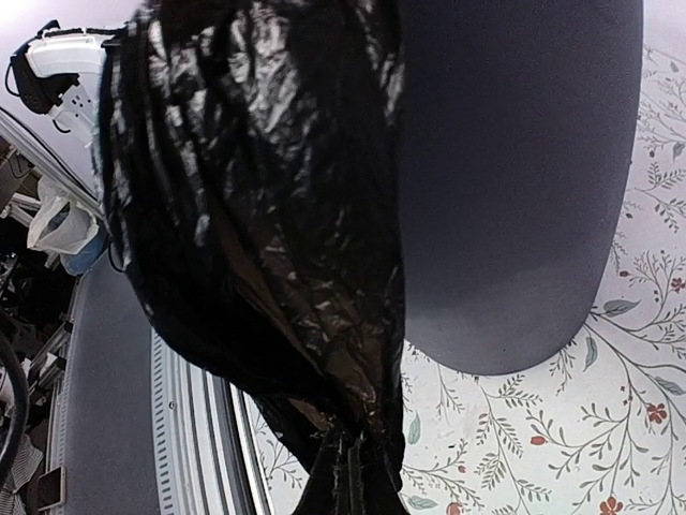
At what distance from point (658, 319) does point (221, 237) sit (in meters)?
0.309

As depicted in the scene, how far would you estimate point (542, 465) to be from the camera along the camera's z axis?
20.5 cm

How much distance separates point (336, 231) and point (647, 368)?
27.6 cm

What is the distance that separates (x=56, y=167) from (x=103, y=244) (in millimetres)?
262

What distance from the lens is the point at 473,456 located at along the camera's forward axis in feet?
0.771

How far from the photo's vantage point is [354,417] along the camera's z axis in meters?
0.082

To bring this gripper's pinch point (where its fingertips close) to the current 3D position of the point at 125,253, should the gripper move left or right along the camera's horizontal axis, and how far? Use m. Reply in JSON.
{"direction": "left", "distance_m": 0.047}

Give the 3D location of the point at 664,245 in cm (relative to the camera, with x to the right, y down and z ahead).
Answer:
(27.6, -0.9, 23.2)

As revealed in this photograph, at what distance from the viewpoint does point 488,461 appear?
22.7 centimetres

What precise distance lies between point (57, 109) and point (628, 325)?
0.750m

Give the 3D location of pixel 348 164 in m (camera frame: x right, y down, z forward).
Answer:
(0.001, -0.016, 0.064)

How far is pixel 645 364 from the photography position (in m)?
0.200

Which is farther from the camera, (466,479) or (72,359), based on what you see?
(72,359)

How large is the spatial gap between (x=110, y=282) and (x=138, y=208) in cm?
84.3

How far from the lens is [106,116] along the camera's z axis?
5.9 cm

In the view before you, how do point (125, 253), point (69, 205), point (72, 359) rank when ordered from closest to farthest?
point (125, 253) → point (72, 359) → point (69, 205)

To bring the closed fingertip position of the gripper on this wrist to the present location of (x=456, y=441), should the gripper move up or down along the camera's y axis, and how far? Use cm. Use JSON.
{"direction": "down", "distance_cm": 9.1}

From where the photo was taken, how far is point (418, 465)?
0.824 feet

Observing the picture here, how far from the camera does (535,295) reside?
0.512 ft

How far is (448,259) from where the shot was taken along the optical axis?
0.444ft

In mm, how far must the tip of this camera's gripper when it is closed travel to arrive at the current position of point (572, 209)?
110

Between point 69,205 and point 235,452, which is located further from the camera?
point 69,205

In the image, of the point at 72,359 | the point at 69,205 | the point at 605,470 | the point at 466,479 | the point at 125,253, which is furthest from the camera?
the point at 69,205

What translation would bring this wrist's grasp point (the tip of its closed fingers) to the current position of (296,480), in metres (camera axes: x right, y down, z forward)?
(-0.046, 0.154, 0.197)

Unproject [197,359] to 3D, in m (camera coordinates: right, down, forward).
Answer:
(-0.034, 0.024, 0.078)

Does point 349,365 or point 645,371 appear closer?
point 349,365

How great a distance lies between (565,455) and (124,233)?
28.4cm
